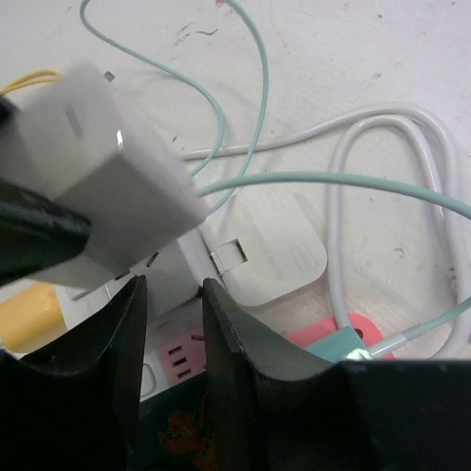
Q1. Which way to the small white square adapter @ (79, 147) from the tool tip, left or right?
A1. Left.

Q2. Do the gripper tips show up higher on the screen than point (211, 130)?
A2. No.

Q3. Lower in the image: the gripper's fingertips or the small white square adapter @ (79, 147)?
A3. The gripper's fingertips.

